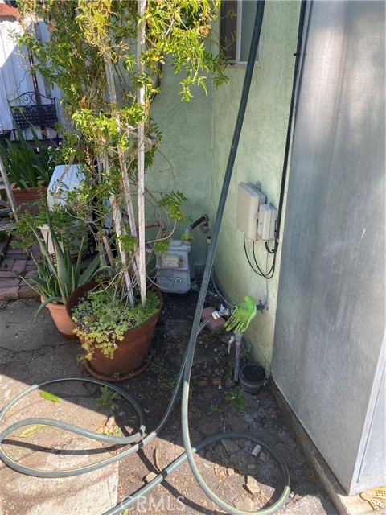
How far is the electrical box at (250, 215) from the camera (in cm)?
189.0
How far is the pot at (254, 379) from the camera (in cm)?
186.4
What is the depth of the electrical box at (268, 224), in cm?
170.2
